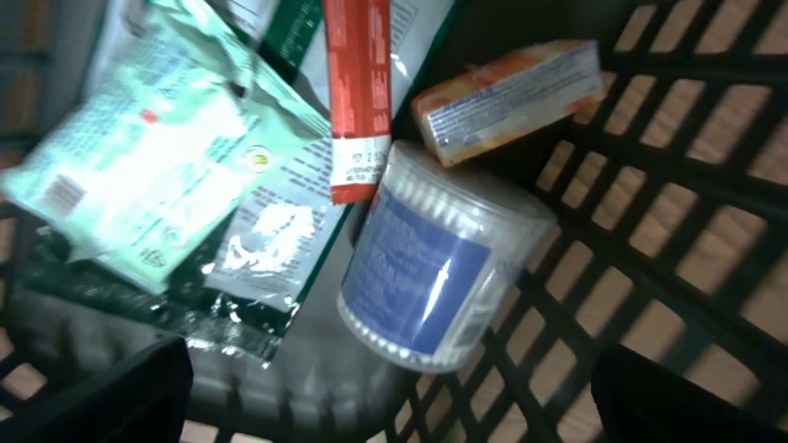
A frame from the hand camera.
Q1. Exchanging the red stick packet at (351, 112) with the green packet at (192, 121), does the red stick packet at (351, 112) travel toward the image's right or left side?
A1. Left

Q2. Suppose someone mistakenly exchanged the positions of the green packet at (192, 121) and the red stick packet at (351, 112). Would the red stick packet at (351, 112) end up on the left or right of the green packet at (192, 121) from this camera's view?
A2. Left

